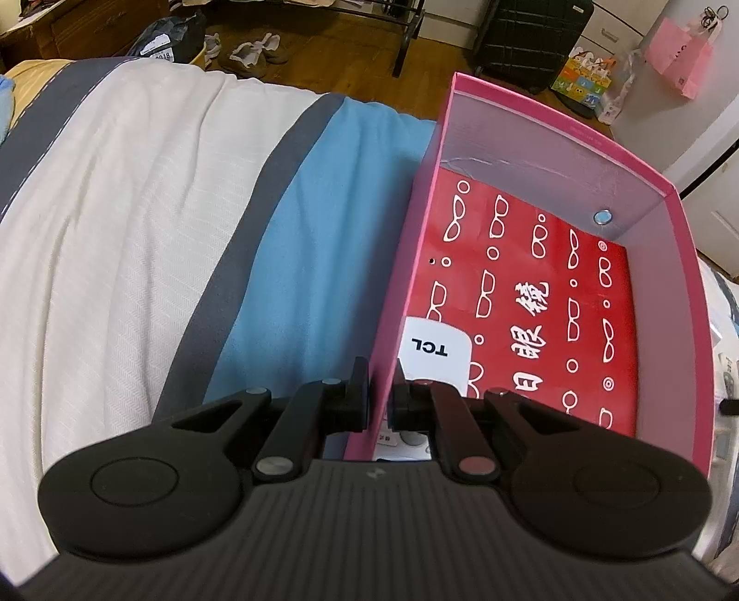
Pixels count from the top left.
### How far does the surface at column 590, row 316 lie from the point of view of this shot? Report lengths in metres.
0.223 metres.

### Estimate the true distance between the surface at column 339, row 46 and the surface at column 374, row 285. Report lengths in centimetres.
122.3 centimetres.

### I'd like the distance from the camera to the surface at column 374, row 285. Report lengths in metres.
0.232 metres.

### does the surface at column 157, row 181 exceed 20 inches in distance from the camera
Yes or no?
No.

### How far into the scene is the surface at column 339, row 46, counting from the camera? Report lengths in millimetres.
1068 millimetres.

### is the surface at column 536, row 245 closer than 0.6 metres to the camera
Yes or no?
Yes.

